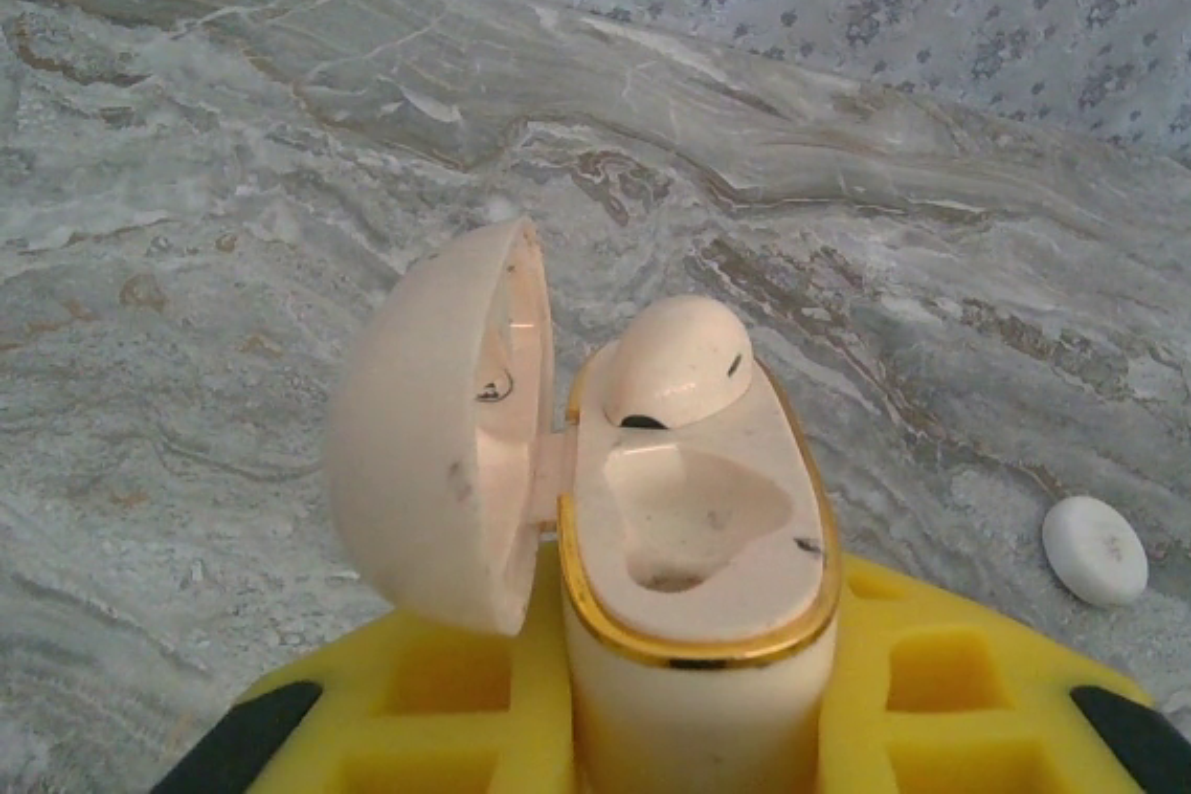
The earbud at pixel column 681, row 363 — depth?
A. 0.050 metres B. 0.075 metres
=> B.
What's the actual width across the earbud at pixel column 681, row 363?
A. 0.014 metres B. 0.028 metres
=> A.
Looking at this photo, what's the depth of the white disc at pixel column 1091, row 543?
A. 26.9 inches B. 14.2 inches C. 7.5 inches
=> B.
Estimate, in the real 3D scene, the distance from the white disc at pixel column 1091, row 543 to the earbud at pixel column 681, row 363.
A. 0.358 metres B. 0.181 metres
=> A.
